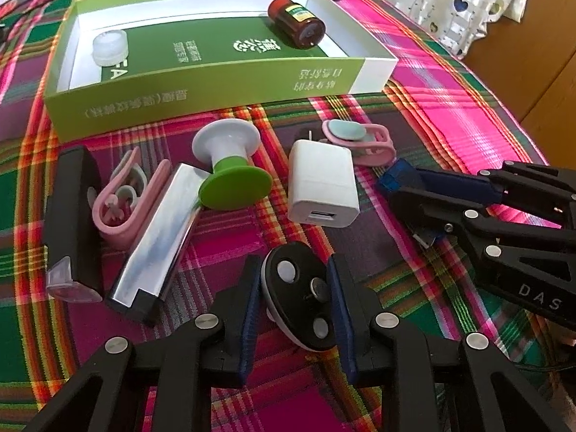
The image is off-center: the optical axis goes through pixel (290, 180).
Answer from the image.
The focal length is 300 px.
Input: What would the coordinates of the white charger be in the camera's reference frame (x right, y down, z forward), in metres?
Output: [0.014, -0.003, 0.142]
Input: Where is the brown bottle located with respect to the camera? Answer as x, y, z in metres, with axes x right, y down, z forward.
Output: [0.011, -0.128, 0.222]
